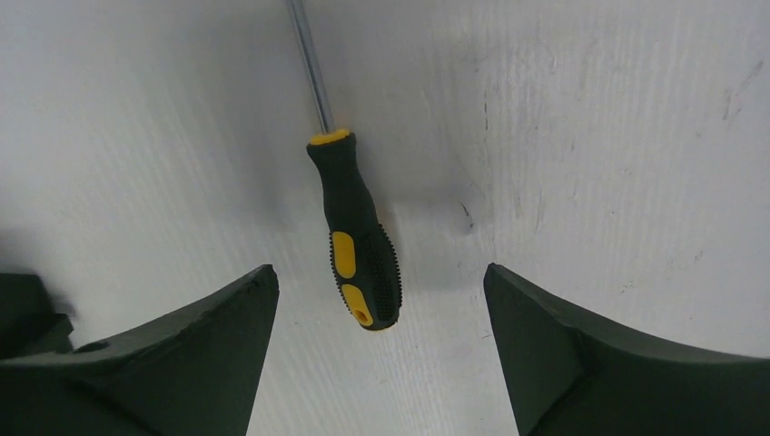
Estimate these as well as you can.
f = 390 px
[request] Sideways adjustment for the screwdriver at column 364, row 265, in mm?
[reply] 7 left
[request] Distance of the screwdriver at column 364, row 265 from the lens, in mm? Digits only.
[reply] 148
